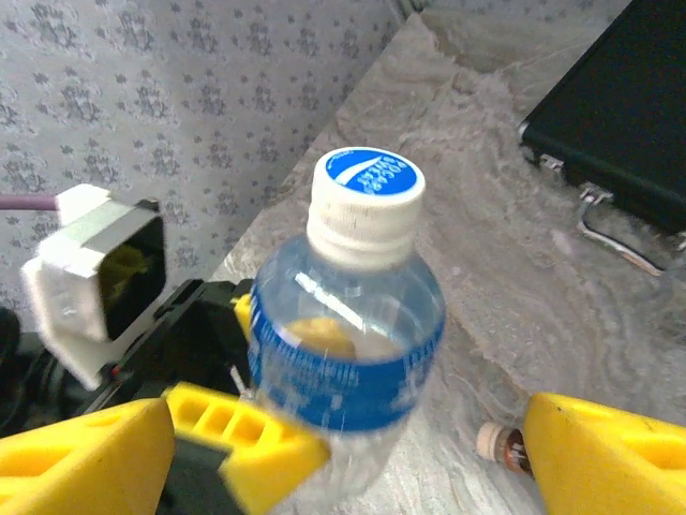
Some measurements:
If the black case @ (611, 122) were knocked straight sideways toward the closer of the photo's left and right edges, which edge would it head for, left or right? right
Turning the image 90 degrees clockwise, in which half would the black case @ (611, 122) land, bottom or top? bottom
